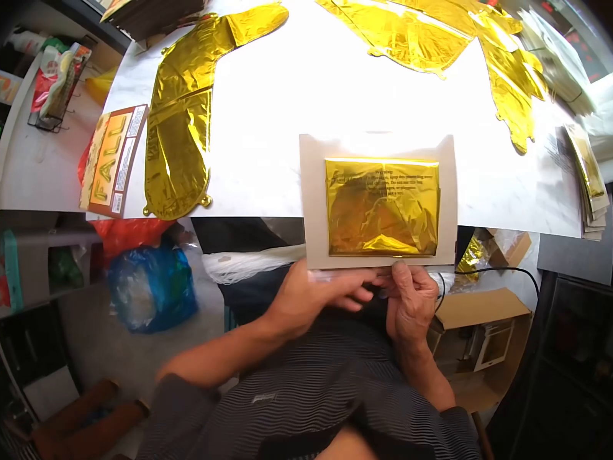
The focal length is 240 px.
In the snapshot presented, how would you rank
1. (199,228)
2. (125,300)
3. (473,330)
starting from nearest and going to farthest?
1. (199,228)
2. (473,330)
3. (125,300)

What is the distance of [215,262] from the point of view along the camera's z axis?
0.441 metres

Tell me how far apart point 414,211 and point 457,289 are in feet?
2.656

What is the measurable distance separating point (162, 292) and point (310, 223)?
72.5cm

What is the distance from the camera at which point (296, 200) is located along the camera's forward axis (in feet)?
0.910

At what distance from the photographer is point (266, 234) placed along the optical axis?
0.492 meters

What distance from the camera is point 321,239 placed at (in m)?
0.279

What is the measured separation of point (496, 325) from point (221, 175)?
99.3cm

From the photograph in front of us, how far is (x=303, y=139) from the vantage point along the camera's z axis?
26.2cm

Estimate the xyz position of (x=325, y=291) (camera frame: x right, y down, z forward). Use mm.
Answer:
(23, 71, 270)

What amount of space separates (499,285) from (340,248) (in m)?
1.004

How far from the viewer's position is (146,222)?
702 millimetres

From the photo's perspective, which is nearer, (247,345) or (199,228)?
(247,345)

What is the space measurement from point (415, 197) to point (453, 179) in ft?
0.198

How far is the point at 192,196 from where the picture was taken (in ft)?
0.932

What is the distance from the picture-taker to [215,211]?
288 millimetres

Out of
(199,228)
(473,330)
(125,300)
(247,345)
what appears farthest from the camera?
(125,300)

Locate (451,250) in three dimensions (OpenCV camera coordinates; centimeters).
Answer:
(18.4, 2.3, 25.7)

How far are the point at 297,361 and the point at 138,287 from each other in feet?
2.519

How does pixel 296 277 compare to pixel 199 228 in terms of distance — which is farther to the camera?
pixel 199 228

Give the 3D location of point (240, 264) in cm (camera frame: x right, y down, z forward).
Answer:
(-12.8, 6.6, 44.4)

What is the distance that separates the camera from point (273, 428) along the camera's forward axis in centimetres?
16.2
